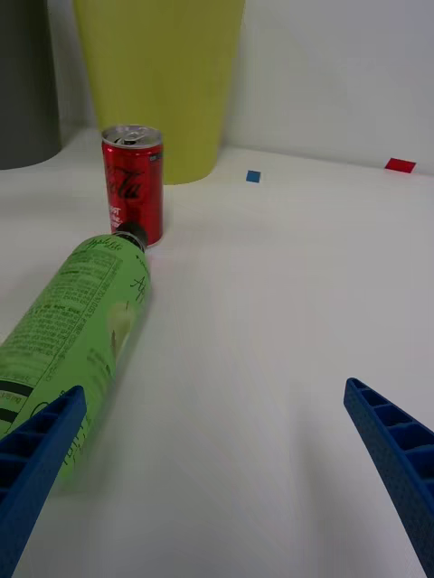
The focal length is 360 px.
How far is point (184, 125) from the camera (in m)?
0.42
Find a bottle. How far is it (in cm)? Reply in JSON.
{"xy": [83, 321], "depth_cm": 20.1}
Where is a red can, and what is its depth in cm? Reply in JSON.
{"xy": [133, 163], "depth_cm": 29.5}
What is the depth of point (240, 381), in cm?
25.3
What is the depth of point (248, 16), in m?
0.47
